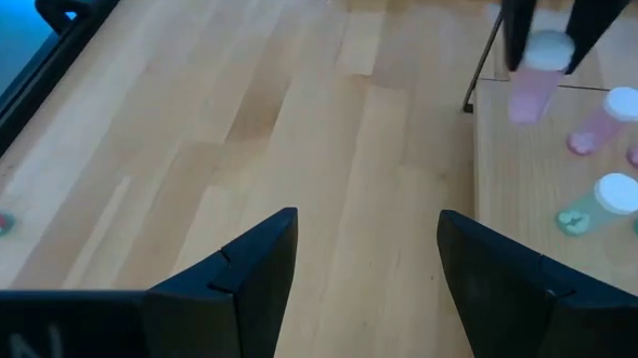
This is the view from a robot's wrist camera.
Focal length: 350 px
After a quarter turn clockwise of the image, which of the pale round cap at (624,102) or the white cap at (620,194) lies closer to the right edge? Answer: the pale round cap
Would the pale round cap at (624,102) be left of centre in a horizontally flipped copy of this image? Answer: yes
To drag the white cap at (620,194) away from the centre of the photo, which way should it be pulled, right or left? Answer: right
Would moving the gripper left in the camera's view bring it closer to the white cap at (620,194)? Answer: no
